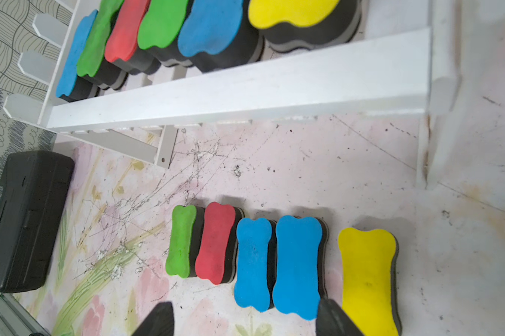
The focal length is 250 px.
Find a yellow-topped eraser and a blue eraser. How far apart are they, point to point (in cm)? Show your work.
Yellow-topped eraser: at (369, 249), depth ≈ 17.3 cm
Blue eraser: at (254, 230), depth ≈ 22.8 cm
Gap across the image ≈ 7.6 cm
Depth gap = 22.8 − 17.3 = 5.5 cm
Total distance = √(gap across the image² + depth gap²) = √(7.6² + 5.5²) = 9.4 cm
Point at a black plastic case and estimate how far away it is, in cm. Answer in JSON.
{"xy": [15, 251], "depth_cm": 42.1}
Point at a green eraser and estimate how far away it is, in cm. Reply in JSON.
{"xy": [187, 217], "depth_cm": 27.5}
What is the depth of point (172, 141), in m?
0.342
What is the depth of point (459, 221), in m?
0.166
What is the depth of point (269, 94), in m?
0.097
